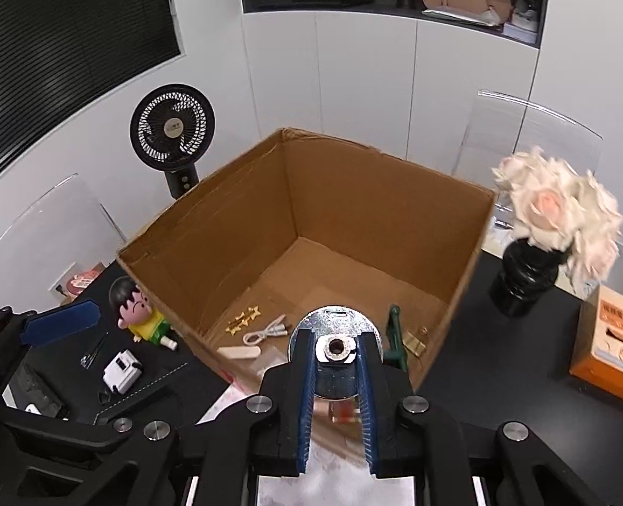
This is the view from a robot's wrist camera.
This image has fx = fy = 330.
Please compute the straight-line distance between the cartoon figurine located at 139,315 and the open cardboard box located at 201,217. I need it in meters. 0.184
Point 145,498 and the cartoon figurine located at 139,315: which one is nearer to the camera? point 145,498
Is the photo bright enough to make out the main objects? Yes, the scene is lit well enough to see the main objects clearly.
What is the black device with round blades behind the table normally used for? Blowing air to cool people
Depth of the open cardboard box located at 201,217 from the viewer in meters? 0.384
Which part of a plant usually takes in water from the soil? The roots
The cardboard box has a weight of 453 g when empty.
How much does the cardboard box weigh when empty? The cardboard box weighs 453 g when empty.
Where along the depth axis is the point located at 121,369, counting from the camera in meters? 0.415
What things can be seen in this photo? There is a cardboard box, a black fan, pale flowers in a black vase, a cartoon figurine, a white cable, clear chairs and a black gripper holding a round silver disc.
